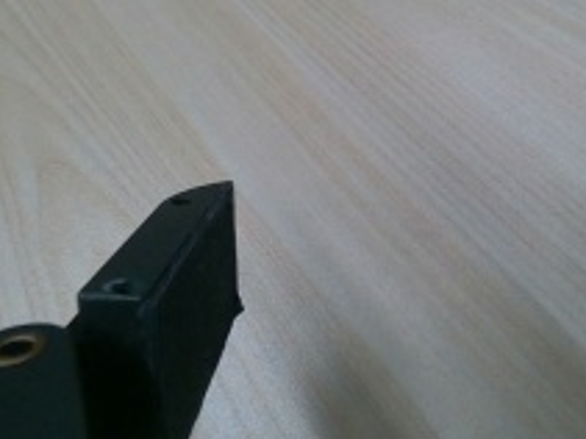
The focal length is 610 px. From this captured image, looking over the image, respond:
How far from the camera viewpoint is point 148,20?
0.615ft

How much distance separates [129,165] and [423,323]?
0.285ft

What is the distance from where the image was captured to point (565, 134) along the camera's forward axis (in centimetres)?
13.1

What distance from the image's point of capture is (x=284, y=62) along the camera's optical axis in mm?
164

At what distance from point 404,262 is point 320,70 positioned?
0.198ft

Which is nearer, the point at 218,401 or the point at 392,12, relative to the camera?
the point at 218,401

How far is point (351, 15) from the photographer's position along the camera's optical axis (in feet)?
0.544

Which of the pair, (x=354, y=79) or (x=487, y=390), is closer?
(x=487, y=390)

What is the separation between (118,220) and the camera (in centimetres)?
15.3

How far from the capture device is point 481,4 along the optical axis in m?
0.155

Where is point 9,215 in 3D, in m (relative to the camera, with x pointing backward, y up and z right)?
(-0.164, 0.001, -0.072)

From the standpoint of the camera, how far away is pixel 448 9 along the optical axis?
15.8 centimetres

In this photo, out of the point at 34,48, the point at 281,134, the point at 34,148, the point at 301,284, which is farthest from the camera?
the point at 34,48

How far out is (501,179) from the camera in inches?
5.12

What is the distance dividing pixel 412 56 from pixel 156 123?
0.231 ft

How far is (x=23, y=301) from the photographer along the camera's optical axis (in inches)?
5.90

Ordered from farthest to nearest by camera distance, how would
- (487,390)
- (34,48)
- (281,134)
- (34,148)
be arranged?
(34,48)
(34,148)
(281,134)
(487,390)

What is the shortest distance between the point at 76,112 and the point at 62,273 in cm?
5.0

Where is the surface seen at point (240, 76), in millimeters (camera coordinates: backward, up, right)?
(-166, 39, -14)

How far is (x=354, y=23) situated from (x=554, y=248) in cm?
8.4

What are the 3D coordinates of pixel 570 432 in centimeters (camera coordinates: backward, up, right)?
(-10.4, -3.7, 4.9)

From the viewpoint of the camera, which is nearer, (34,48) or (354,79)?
(354,79)

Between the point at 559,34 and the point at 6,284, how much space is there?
0.488 ft
